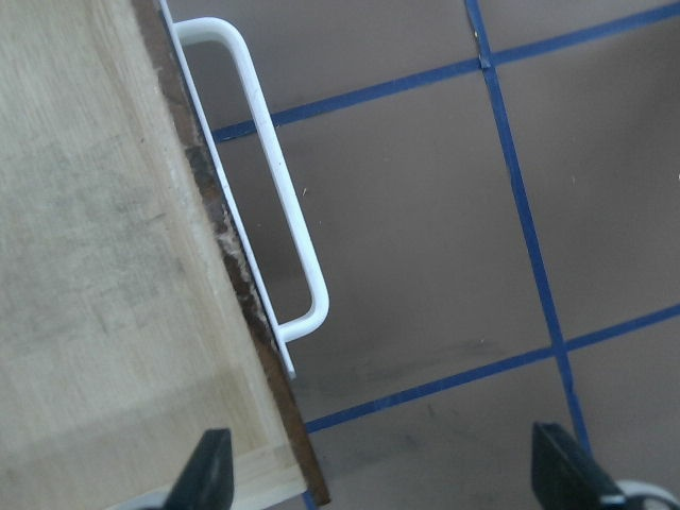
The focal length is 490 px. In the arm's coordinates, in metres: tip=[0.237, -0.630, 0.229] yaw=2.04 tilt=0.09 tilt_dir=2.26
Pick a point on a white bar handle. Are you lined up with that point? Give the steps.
White bar handle: pixel (202, 29)
Going straight down, the gripper lands at: (334, 306)
Error right in the image ≈ -0.069 m
Error up in the image ≈ 0.164 m
Image right, in the arm's axes = (cos(yaw), sin(yaw)) = (cos(2.04), sin(2.04)) = (-0.452, 0.892)
Image up, in the arm's axes = (-sin(yaw), cos(yaw)) = (-0.892, -0.452)
Move = error right × image right + error up × image up = -0.069 × (-0.452, 0.892) + 0.164 × (-0.892, -0.452) = (-0.115, -0.136) m
Target = tip + move = (0.237, -0.630) + (-0.115, -0.136) = (0.122, -0.766) m
Length of the move = √((-0.115)² + (-0.136)²) = 0.178 m
Lined up (within 0.02 m)? 0.178 ≥ 0.02, so no
